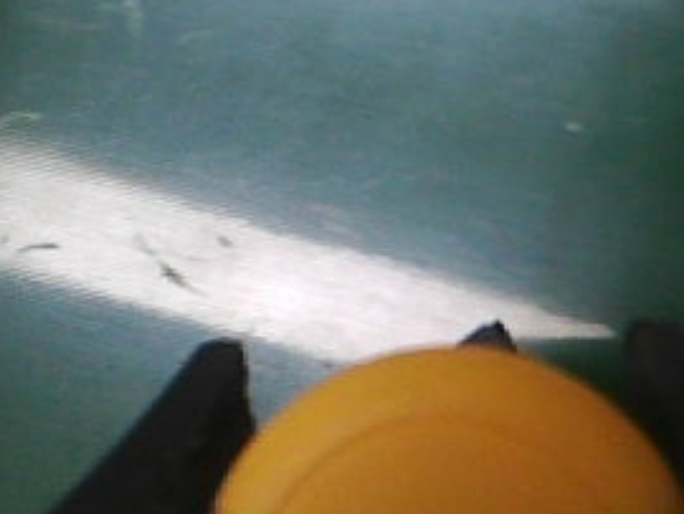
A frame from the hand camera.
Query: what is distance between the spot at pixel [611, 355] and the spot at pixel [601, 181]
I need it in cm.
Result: 2.7 cm.
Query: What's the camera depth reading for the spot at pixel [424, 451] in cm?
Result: 9.0 cm.
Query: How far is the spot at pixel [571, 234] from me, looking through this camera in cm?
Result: 19.7 cm.
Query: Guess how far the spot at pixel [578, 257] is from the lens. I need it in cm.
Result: 19.6 cm.
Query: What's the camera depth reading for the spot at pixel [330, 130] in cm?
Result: 20.5 cm.
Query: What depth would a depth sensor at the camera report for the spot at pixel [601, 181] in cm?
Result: 19.6 cm.
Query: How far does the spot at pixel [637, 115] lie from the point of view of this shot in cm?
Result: 19.5 cm.
